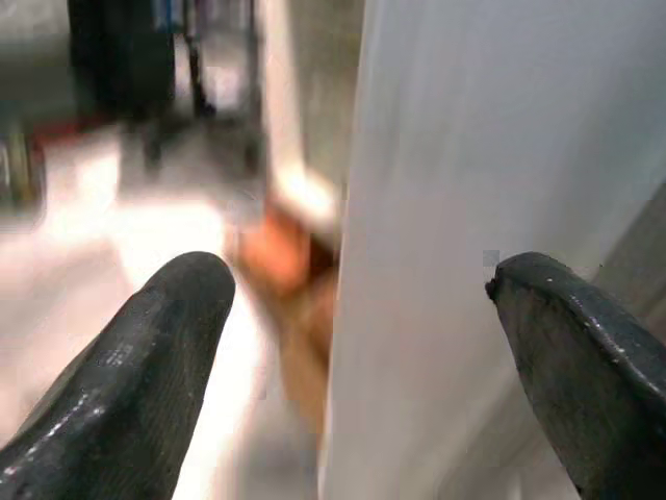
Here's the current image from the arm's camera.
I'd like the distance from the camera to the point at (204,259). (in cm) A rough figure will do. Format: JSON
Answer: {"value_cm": 10}
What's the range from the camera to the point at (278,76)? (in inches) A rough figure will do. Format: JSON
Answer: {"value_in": 33}
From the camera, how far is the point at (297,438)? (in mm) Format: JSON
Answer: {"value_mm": 851}
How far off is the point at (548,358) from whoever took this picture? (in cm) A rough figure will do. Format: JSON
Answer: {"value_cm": 8}
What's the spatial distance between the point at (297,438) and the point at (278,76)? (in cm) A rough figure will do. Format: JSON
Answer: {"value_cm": 73}
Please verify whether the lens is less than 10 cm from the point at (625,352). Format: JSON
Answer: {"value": true}
